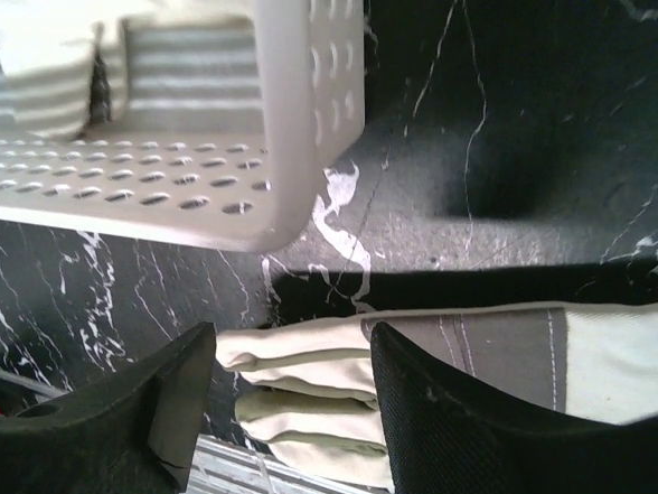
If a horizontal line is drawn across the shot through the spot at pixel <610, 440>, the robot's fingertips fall above it.
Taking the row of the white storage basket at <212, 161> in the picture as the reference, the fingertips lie below it.
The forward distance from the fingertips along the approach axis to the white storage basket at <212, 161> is 5.2 cm.
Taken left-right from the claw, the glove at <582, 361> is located 11.0 cm to the right.
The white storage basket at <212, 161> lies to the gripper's left.
